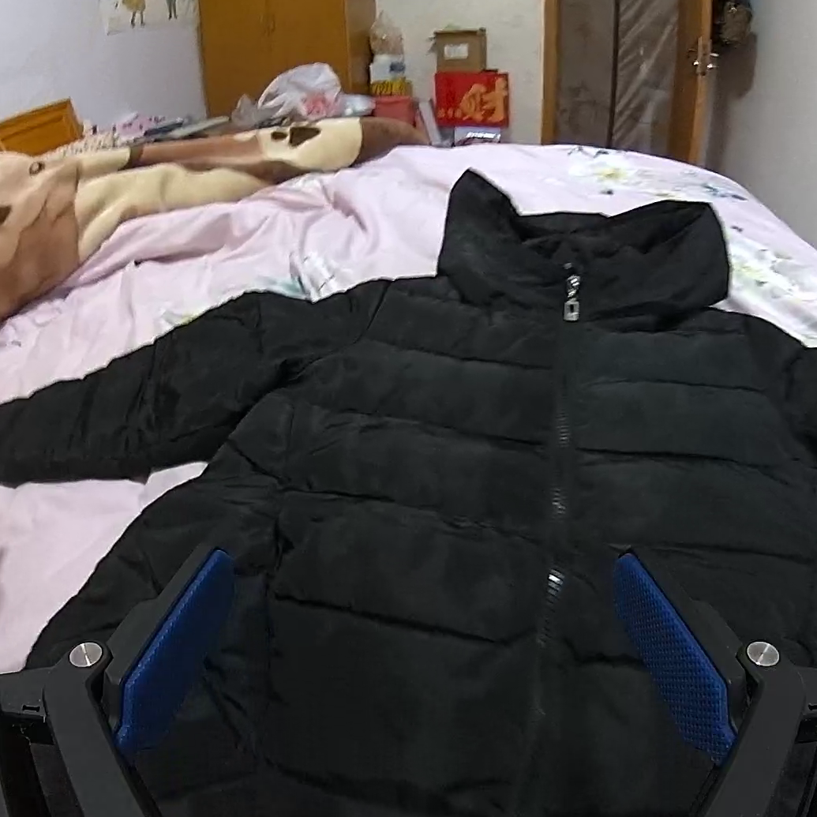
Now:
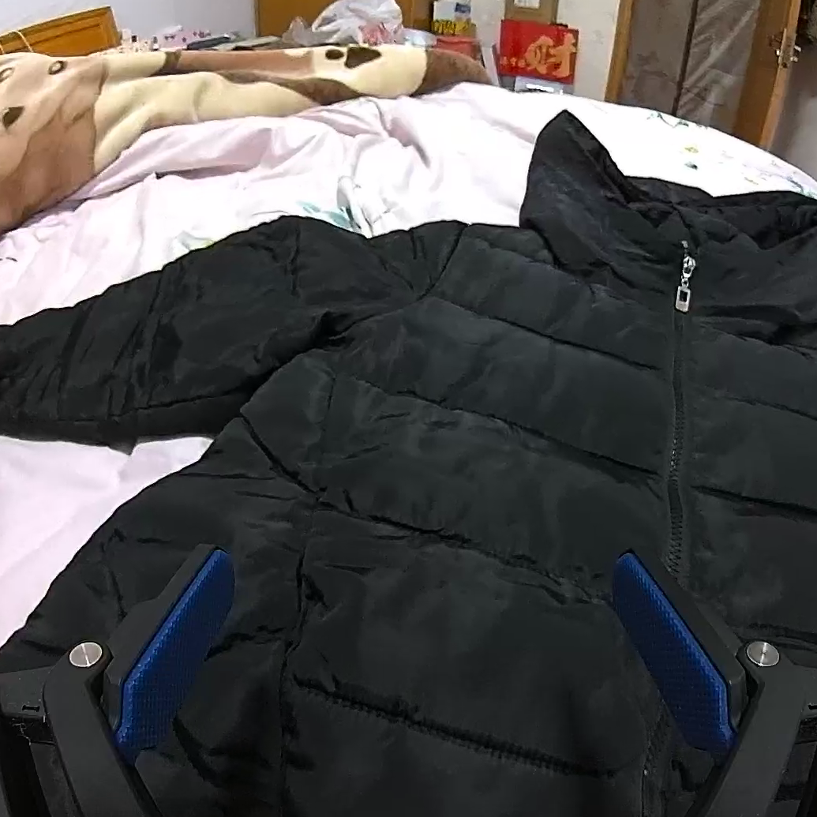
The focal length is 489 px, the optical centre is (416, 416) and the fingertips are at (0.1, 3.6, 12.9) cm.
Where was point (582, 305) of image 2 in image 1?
[482, 329]
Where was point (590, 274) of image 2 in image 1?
[491, 304]
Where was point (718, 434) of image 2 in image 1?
[600, 409]
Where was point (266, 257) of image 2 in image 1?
[237, 325]
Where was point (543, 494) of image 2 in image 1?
[454, 466]
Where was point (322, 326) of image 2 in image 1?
[282, 370]
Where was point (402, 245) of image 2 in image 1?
[340, 304]
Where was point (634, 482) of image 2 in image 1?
[525, 451]
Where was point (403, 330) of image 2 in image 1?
[342, 367]
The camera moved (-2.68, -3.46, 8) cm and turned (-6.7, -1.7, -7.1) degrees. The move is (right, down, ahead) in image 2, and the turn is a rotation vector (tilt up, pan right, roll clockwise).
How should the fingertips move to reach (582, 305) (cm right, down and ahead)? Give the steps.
Match in image 1: (482, 329)
Lens distortion: too large to triangulate
Depth: about 27.3 cm
Right of the camera: about 9.9 cm
Down from the camera: about -6.6 cm
Offset = (right, down, depth) - fingertips = (9.9, -6.6, 27.3) - (0.1, 3.6, 12.9) = (9.8, -10.2, 14.4) cm
Between the fingers? no
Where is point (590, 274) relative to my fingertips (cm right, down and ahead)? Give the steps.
Match in image 1: (491, 304)
Lens distortion: too large to triangulate
Depth: about 30.7 cm
Right of the camera: about 11.9 cm
Down from the camera: about -9.7 cm
Offset = (right, down, depth) - fingertips = (11.9, -9.7, 30.7) - (0.1, 3.6, 12.9) = (11.8, -13.3, 17.8) cm
Between the fingers? no
